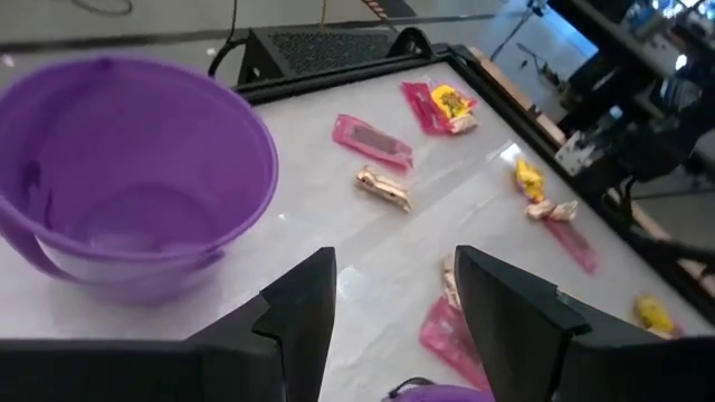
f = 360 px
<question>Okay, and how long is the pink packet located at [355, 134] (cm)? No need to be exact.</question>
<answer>11cm</answer>
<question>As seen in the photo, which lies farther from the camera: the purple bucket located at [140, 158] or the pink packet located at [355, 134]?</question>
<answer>the pink packet</answer>
